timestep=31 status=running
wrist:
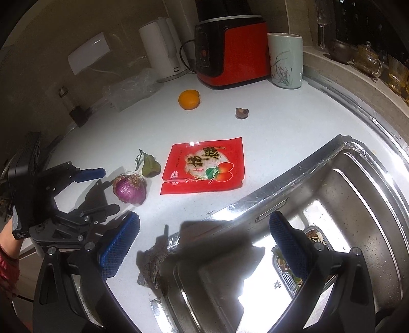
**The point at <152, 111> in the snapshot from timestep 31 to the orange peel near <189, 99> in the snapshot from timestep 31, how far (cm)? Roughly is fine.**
12 centimeters

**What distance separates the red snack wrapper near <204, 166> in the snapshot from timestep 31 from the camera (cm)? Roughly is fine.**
22 centimeters

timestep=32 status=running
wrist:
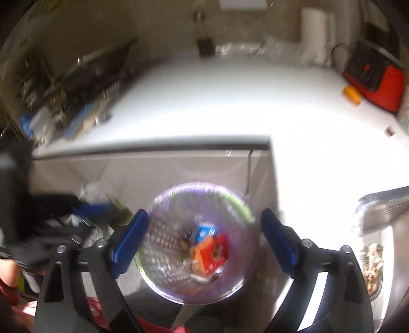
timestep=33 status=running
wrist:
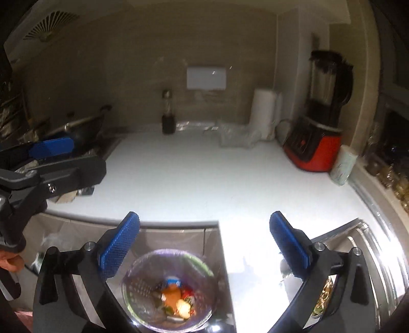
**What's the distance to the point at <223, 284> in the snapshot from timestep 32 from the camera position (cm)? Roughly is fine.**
25 centimeters

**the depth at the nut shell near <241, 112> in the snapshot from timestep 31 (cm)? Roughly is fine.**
27 centimeters

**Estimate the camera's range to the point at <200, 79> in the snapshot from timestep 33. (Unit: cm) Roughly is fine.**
65 centimeters

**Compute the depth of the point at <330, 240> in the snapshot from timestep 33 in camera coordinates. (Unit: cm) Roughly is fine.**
29 centimeters

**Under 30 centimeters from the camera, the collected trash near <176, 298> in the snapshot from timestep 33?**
No

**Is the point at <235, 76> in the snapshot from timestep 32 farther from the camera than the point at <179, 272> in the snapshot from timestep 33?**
No

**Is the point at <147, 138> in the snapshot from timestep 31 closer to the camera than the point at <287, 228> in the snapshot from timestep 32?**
No

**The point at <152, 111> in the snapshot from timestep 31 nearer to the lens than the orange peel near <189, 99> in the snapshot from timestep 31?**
No

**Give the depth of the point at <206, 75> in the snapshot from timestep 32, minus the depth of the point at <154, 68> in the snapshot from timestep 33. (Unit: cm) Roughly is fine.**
-22 centimeters

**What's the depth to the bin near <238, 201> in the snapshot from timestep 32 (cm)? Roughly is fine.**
33 centimeters

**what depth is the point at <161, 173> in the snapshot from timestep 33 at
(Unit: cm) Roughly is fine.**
50 centimeters

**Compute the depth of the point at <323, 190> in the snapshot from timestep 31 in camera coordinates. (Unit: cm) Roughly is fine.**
29 centimeters

